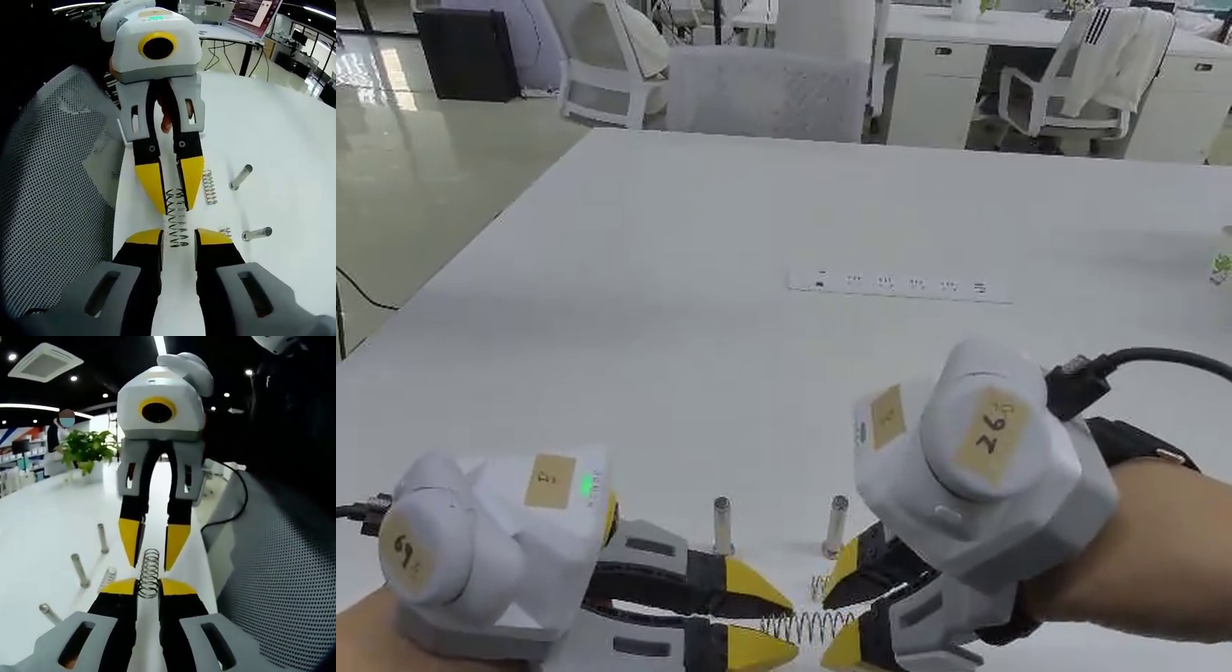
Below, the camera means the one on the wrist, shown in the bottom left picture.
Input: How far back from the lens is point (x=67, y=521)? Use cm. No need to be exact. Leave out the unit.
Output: 35
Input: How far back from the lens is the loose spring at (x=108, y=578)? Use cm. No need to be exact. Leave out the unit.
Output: 19
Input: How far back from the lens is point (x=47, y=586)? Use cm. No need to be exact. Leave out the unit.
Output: 15
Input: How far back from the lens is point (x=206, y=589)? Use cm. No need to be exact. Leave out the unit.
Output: 19
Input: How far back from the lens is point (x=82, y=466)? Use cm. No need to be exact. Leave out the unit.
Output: 68
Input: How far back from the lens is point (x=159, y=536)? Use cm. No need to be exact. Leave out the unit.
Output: 32
